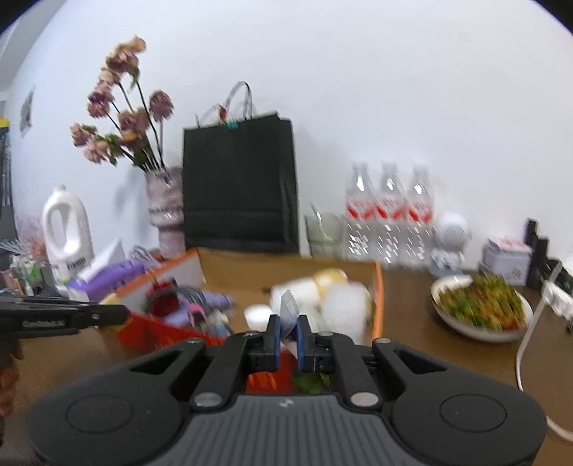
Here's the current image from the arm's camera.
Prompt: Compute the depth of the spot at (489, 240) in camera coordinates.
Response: That's 47.2 cm.

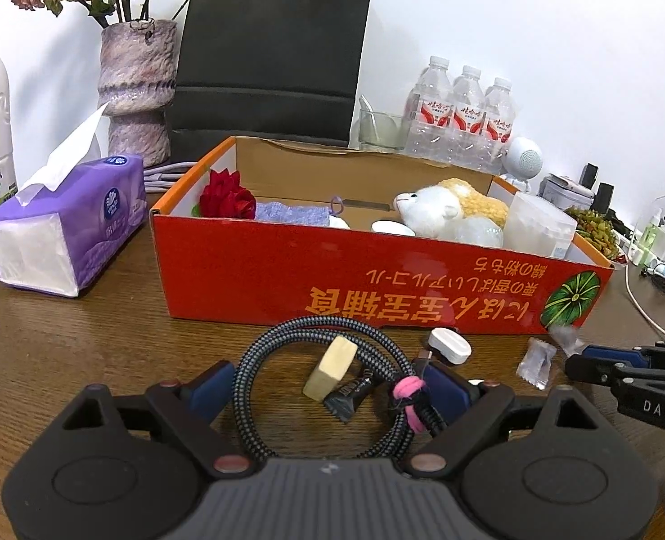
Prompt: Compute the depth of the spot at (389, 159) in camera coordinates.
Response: That's 37.4 cm.

